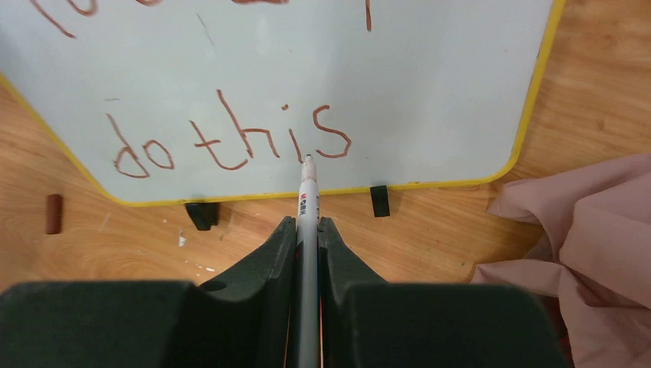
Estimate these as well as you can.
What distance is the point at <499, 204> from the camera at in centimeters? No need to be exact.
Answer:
25
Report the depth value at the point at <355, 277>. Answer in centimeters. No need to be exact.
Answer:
8
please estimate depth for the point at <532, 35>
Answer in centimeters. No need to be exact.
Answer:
18
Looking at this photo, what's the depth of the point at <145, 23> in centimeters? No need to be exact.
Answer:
19
